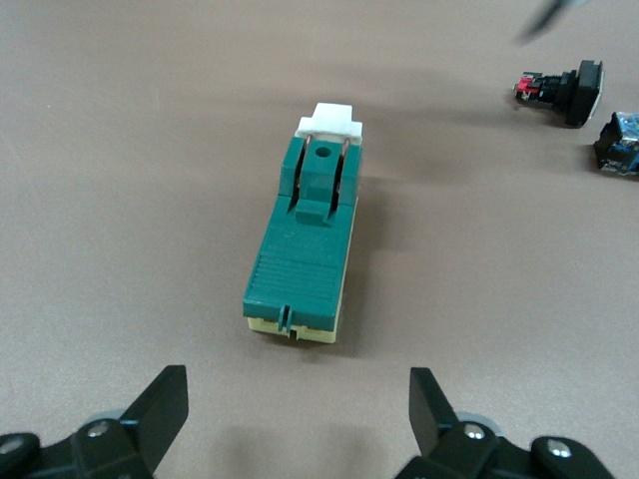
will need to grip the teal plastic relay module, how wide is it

Around 4.2 centimeters

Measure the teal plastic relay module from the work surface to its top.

Around 4.7 centimeters

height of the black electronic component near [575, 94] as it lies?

Around 3.3 centimeters

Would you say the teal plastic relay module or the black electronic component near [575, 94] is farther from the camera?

The black electronic component

